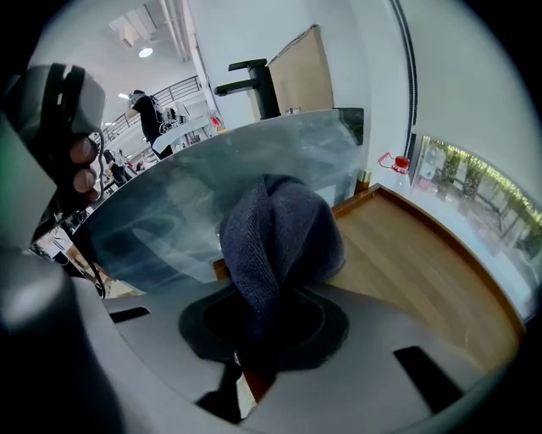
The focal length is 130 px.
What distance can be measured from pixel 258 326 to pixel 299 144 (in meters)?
0.184

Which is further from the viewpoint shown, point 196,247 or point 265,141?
point 196,247

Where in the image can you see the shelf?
[423, 271]

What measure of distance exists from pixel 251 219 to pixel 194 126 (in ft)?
5.236

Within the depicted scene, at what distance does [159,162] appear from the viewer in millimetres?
98

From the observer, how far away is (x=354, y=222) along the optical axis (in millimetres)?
161

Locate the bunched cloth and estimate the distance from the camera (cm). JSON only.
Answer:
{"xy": [279, 245], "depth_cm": 8.6}

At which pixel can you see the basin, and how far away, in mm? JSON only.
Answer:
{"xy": [196, 195], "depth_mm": 129}

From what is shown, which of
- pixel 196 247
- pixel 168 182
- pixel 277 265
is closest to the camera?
pixel 277 265

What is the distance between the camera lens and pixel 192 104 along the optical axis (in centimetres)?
327.2

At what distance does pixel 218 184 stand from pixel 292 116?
0.113m

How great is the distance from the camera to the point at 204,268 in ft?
0.625

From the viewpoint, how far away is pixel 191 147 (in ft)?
0.342

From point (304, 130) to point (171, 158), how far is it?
0.150 metres

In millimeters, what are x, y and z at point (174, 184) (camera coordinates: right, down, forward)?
(-100, -30, 115)

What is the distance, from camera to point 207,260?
0.603ft

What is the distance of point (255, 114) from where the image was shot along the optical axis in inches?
13.52

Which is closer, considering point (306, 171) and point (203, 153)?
point (203, 153)

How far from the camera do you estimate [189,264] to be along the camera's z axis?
17.4cm

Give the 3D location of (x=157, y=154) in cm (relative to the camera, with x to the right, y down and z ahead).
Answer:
(-127.9, -66.4, 108.5)
